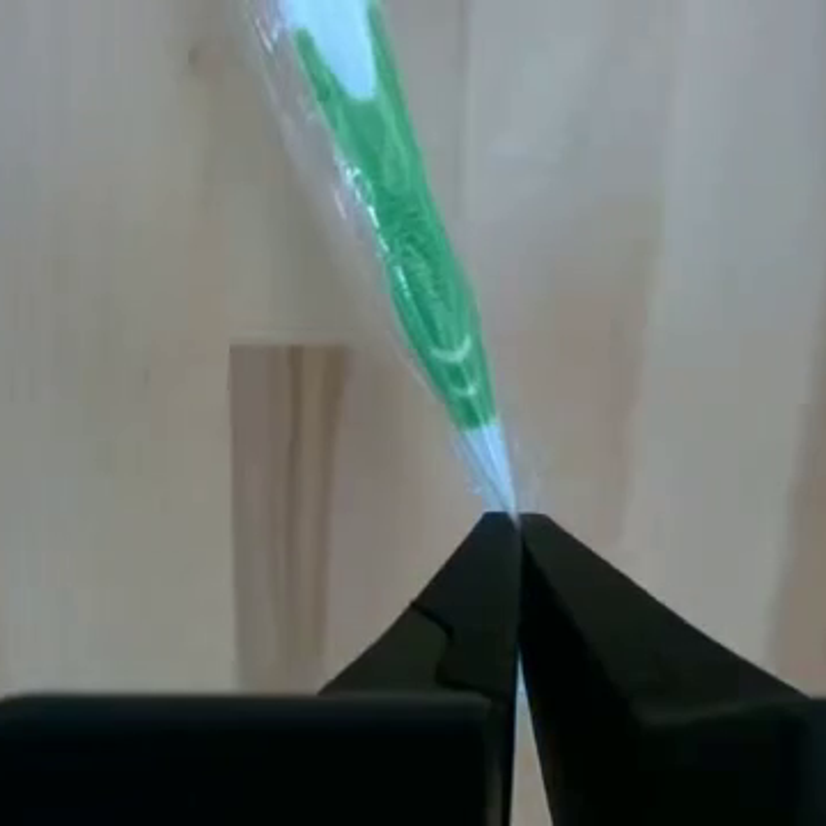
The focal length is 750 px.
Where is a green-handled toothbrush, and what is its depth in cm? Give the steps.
Location: (432, 271)
Endpoints: (380, 261), (449, 236)
Size in the image = √((449 - 380)² + (261 - 236)²) = 73 px
Physical size ≈ 1.5 cm
Depth = focal length × physical size / size in the image = 750 × 1.5 / 73 = 15.4 cm
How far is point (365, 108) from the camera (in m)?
0.139
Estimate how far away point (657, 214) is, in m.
0.155
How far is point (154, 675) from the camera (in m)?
0.158
